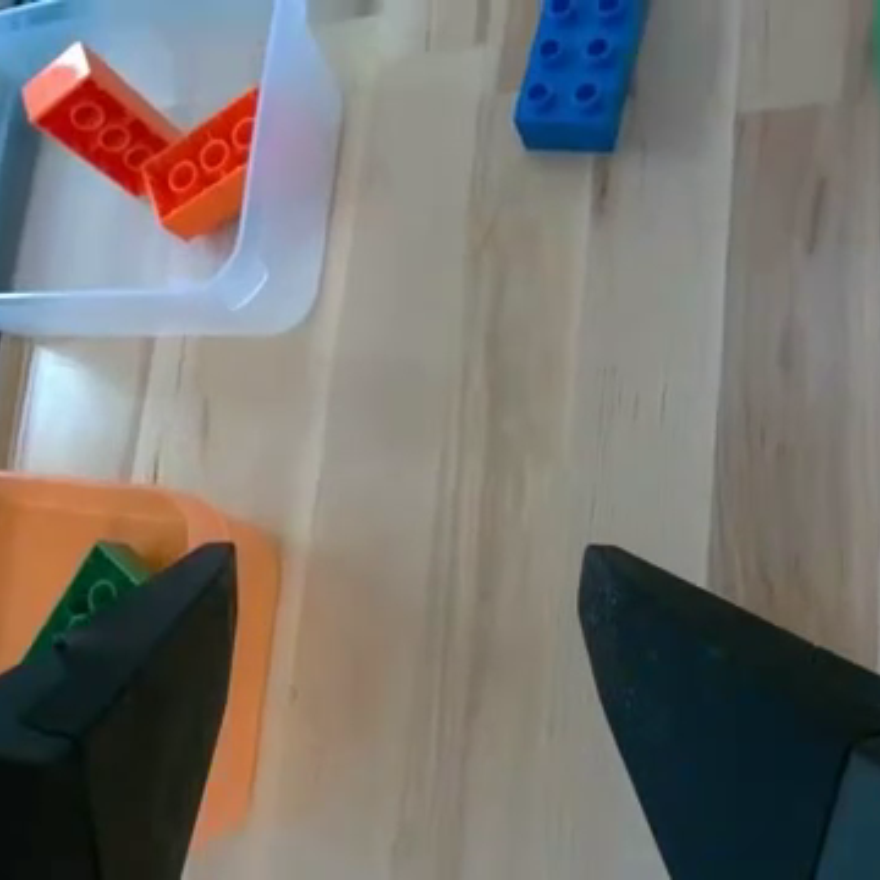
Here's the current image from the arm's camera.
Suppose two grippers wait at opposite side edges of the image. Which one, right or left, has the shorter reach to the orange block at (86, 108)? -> left
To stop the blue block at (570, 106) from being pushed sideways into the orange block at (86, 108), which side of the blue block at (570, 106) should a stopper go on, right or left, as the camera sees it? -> left
